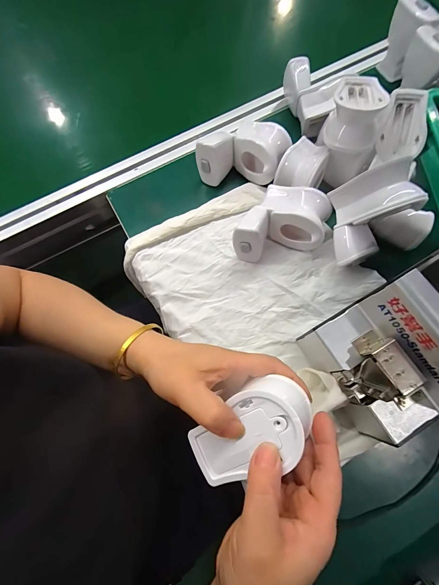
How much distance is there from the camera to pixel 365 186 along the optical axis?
316 millimetres

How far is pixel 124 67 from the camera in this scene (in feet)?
3.558

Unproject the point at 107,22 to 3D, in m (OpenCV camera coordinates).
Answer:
(-0.351, -0.850, 0.900)

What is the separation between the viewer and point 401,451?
32.6cm

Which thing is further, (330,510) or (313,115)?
(313,115)

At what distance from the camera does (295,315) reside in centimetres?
36.8

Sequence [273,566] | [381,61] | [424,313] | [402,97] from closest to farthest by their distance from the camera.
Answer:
[273,566], [424,313], [402,97], [381,61]

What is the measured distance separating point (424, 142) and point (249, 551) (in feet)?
1.583

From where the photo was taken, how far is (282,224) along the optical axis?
1.177 ft

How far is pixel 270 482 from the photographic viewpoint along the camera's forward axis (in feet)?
0.598

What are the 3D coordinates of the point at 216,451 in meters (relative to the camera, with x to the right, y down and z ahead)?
(-0.003, 0.125, 0.218)

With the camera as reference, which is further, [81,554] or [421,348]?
[81,554]

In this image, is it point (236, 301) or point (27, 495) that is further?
point (236, 301)

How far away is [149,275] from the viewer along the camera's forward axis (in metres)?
0.389

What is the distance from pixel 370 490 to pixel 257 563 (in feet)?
0.713

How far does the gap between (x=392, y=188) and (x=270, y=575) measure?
0.347m

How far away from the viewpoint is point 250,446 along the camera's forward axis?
20.9cm

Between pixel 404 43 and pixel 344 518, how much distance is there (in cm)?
65.4

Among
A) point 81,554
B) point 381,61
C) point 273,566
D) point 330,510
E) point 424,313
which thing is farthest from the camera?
point 381,61

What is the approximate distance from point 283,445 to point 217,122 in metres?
0.472

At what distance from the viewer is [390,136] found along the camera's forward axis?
0.385 m

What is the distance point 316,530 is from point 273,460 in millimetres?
48

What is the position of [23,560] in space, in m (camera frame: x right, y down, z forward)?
(-0.199, 0.272, 0.279)
